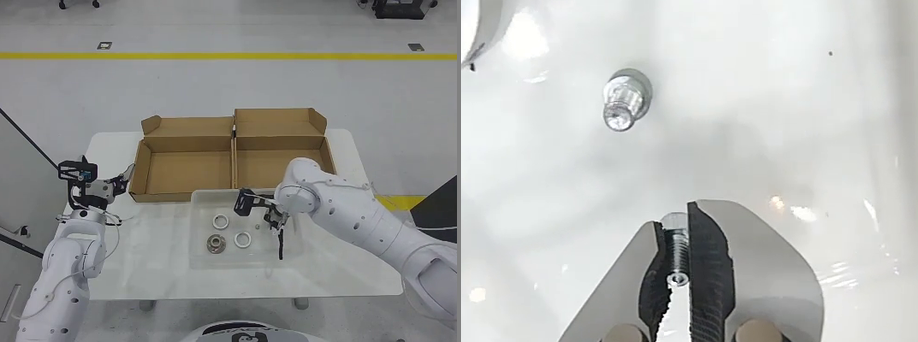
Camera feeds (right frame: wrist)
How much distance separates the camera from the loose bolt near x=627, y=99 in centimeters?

I'd estimate 11.7 cm.

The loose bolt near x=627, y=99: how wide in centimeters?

Something like 1.3 cm.

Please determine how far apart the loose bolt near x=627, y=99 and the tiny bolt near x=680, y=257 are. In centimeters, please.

Close to 4.4 cm.

